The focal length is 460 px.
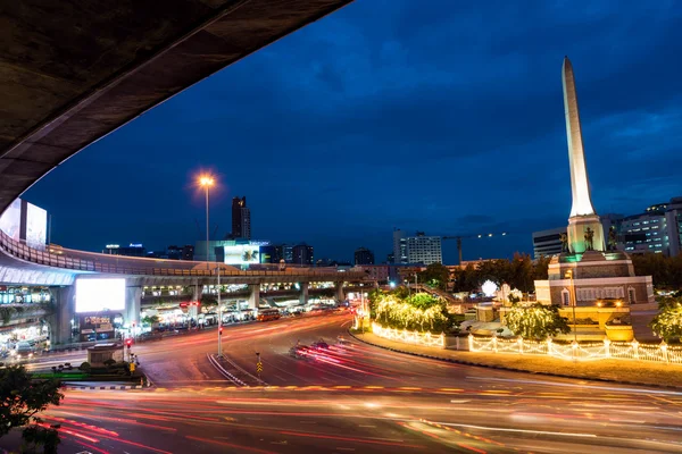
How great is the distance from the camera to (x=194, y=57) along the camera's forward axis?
7.18 m

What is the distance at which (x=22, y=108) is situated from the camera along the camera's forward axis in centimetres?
770

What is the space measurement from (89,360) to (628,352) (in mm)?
40724

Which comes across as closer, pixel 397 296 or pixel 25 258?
pixel 25 258

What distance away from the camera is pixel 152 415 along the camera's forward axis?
22156 mm

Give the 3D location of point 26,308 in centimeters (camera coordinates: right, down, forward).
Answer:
(-3410, 882, 5038)

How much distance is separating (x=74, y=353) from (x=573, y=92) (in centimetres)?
6704

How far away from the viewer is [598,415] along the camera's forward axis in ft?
59.5

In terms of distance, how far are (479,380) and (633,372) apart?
889cm

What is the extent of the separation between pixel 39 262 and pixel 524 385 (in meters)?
44.1

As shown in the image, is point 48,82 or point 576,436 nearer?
point 48,82

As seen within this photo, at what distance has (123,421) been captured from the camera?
2139cm

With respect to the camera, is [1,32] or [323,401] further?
[323,401]

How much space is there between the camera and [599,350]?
32.1 metres

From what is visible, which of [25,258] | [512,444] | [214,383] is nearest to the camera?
[512,444]

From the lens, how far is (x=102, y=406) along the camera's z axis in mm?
25625

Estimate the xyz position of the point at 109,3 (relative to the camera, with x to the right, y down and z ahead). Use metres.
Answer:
(-2.63, -2.54, 5.27)

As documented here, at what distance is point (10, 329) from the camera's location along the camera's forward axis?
4900 centimetres

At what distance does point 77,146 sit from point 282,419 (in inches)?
558

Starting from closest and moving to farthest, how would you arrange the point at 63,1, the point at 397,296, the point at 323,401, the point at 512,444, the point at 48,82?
the point at 63,1, the point at 48,82, the point at 512,444, the point at 323,401, the point at 397,296

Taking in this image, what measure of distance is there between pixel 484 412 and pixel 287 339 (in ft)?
123

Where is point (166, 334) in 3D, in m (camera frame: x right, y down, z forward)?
(-25.30, 15.58, 67.31)

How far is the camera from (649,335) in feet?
127
